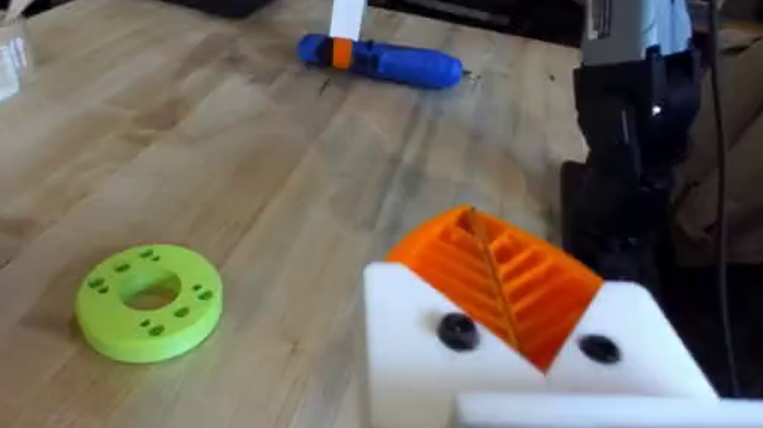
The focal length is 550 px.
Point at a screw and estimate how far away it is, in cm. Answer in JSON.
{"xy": [457, 334], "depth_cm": 11.0}
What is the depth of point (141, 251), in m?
0.374
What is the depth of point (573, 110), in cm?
68.7
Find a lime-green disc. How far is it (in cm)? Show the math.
Pixel: (164, 274)
Opposite edges: (75, 303), (221, 303)
Size in pixels = 221 - 75 = 146 px
Physical size ≈ 8.8 cm
Distance = focal length · physical size / size in pixels = 550 · 8.8 / 146 = 33.2 cm
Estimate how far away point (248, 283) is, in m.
0.389
